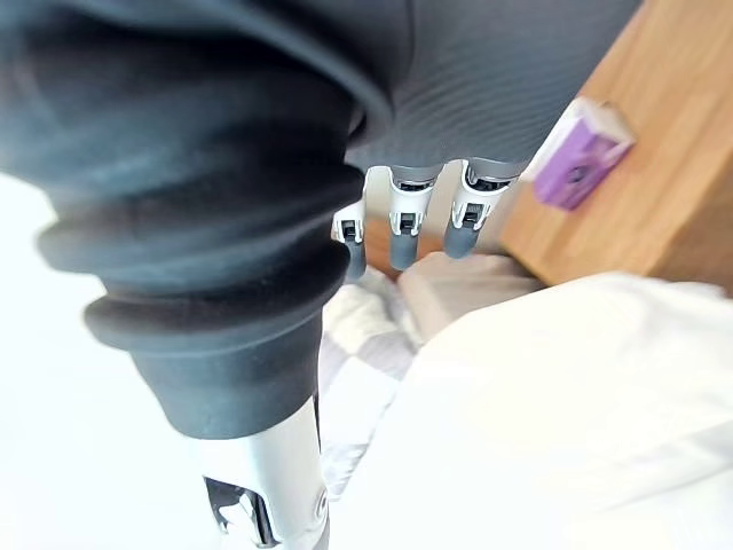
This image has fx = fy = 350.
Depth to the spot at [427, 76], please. 6.2 cm
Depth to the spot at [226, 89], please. 4.1 cm
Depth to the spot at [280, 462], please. 6.4 cm
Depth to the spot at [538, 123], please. 7.8 cm
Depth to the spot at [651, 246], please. 38.8 cm
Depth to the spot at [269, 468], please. 6.4 cm
